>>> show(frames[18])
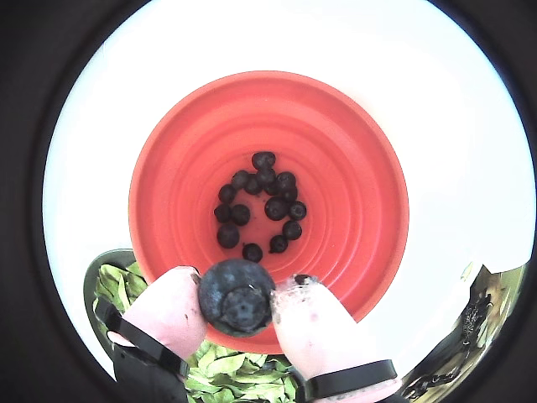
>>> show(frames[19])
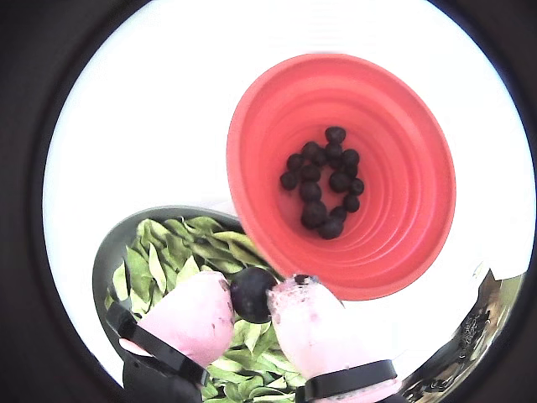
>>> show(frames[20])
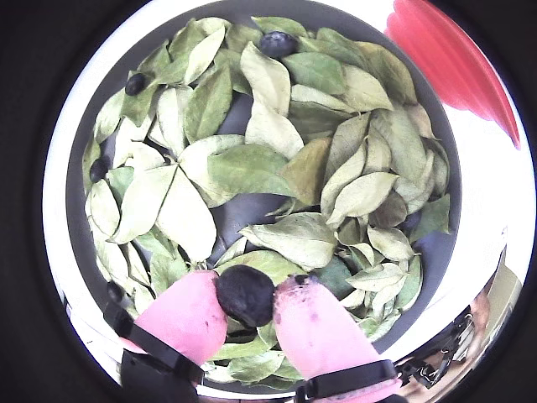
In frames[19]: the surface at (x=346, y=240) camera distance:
22 cm
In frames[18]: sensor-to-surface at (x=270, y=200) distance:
21 cm
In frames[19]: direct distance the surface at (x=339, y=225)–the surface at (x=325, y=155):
5 cm
